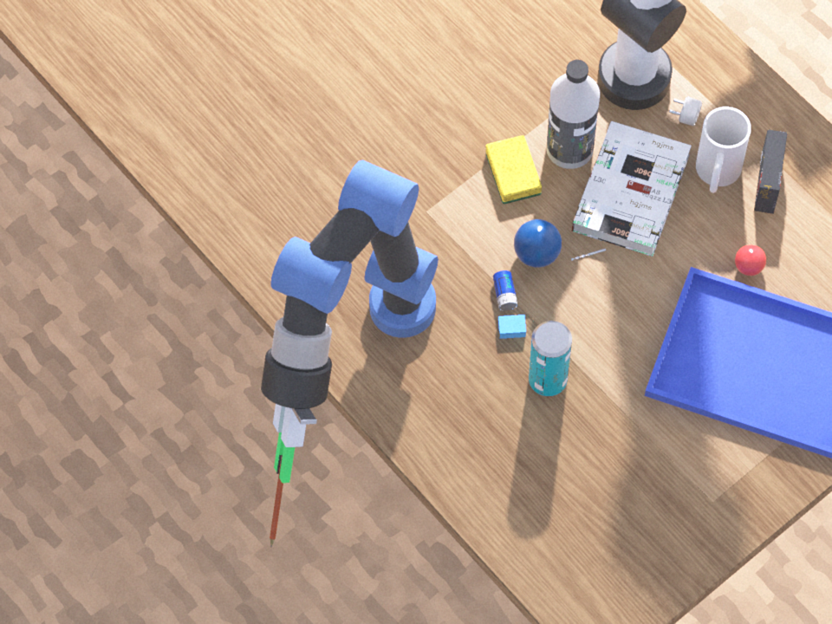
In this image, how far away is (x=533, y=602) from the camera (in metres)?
3.11

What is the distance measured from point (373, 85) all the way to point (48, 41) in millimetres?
484

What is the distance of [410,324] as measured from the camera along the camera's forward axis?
3245 millimetres

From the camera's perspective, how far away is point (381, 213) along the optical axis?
288.0cm

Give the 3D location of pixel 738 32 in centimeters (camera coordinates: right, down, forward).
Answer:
(61.8, -53.5, 456.9)

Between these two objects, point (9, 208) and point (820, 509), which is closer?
point (820, 509)

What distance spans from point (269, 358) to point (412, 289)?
10.93 inches

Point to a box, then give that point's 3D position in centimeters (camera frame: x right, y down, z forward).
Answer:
[770,172], at (49.1, -19.4, 330.3)

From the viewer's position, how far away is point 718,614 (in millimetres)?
4059

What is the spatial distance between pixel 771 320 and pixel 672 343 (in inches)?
5.62

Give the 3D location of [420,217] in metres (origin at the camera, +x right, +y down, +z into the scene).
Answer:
(0.007, -0.132, 3.356)

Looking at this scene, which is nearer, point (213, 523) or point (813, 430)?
point (813, 430)

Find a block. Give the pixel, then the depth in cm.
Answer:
(511, 327), 326.1 cm

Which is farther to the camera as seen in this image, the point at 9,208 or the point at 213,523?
the point at 9,208

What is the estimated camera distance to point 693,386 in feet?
10.61

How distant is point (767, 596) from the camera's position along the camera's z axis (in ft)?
13.36

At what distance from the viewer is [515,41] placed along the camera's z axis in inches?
137.11

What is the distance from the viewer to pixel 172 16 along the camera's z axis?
350.8cm

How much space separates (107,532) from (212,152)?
0.98 m
